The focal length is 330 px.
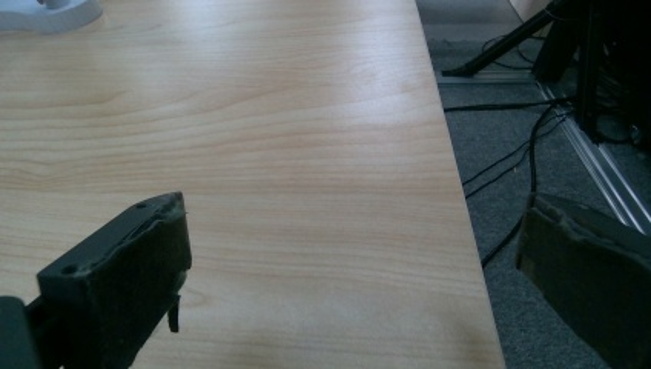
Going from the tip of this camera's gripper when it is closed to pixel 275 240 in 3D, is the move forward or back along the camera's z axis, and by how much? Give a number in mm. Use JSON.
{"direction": "forward", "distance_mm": 26}

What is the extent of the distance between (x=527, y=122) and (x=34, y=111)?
1.280m

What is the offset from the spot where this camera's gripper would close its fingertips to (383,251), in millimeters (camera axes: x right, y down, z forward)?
(14, 18, 20)

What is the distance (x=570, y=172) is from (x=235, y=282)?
114.0 centimetres

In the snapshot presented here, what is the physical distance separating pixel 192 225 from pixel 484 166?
1.029 metres

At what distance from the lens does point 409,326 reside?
113 mm

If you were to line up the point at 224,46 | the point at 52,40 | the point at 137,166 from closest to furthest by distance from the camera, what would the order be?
the point at 137,166, the point at 224,46, the point at 52,40

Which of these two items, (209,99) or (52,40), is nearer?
(209,99)

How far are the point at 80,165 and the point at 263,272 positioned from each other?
0.123 metres

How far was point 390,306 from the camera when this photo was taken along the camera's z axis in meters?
0.118

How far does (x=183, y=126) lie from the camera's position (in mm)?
190

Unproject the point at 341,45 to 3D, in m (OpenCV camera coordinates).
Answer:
(0.013, -0.101, 0.239)

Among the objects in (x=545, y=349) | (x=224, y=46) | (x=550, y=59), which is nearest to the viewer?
(x=224, y=46)

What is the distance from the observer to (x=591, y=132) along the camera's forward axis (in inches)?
41.19

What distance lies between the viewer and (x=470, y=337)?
11.0 centimetres

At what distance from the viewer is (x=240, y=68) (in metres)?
0.227

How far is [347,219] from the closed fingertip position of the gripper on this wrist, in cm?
3.1

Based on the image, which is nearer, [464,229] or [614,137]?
[464,229]

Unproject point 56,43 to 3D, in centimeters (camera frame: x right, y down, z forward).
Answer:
(-21.9, -11.6, 27.0)

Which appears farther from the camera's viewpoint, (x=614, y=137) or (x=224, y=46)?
(x=614, y=137)

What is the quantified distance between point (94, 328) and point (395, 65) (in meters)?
0.210

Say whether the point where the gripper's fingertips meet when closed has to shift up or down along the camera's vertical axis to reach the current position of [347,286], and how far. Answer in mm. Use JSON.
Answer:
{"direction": "down", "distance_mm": 29}

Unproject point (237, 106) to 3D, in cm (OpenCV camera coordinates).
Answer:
(-5.2, -4.7, 20.0)

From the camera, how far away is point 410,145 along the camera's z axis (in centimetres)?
17.0

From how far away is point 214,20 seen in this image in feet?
0.918

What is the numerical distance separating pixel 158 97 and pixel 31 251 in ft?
0.363

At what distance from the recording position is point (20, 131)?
0.648 ft
